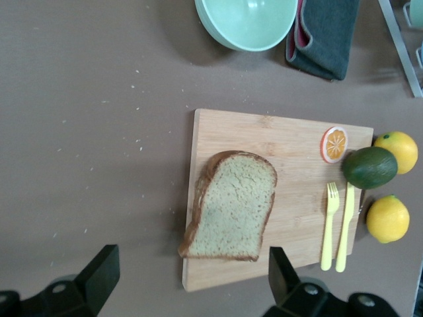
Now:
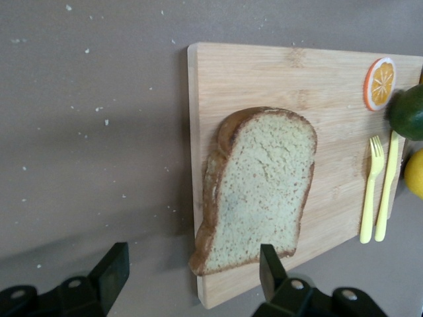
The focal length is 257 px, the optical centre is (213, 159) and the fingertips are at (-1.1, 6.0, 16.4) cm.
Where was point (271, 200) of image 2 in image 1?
[240, 214]
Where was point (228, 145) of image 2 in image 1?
[212, 171]
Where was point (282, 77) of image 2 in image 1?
[255, 133]
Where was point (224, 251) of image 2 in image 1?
[203, 243]
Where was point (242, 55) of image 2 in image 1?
[228, 118]
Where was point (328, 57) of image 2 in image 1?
[291, 122]
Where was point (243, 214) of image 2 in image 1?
[218, 219]
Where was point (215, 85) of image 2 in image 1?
[208, 134]
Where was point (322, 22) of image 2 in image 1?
[289, 100]
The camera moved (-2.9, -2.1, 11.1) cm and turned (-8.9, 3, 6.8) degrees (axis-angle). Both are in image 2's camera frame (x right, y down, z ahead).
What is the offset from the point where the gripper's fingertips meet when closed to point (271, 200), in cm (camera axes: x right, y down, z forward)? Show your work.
Match in image 1: (240, 214)
Lens distortion: small
With the camera's turn undone = (240, 214) rotated by (8.9, -3, -6.8) degrees = (230, 171)
Disparity in x = 230 − 271 = -41 px
Pixels from centre = 230 − 213 = 17 px
Depth = (focal length × move right − pixels from centre × move ahead) / disparity = (257 × (-2.9) − 17 × 11.1) / (-41) = (-745.3 − 188.7) / (-41) = -934 / (-41) = 22.8 cm
Right of the camera = (x − centre x) × depth / focal length = (271 − 213) × 22.8 / 257 = 5.1 cm
Down from the camera = (y − centre y) × depth / focal length = (200 − 159) × 22.8 / 257 = 3.6 cm
From the fingertips = (right, down, depth) − fingertips = (5.1, 3.6, 22.8) − (-1.1, 6.0, 16.4) = (6.2, -2.4, 6.4) cm
If I closed now, would that point be between the fingertips? no
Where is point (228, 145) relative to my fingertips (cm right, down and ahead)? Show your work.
Match in image 1: (212, 171)
Lens distortion: small
With the camera's turn undone = (212, 171) rotated by (8.9, -3, -6.8) degrees = (198, 132)
Disparity in x = 198 − 228 = -30 px
Pixels from centre = 198 − 213 = -15 px
Depth = (focal length × move right − pixels from centre × move ahead) / disparity = (257 × (-2.9) − (-15) × 11.1) / (-30) = (-745.3 − (-166.5)) / (-30) = -578.8 / (-30) = 19.3 cm
Right of the camera = (x − centre x) × depth / focal length = (228 − 213) × 19.3 / 257 = 1.1 cm
Down from the camera = (y − centre y) × depth / focal length = (145 − 159) × 19.3 / 257 = -1.1 cm
From the fingertips = (right, down, depth) − fingertips = (1.1, -1.1, 19.3) − (-1.1, 6.0, 16.4) = (2.2, -7.1, 2.9) cm
If I closed now, would that point be between the fingertips? no
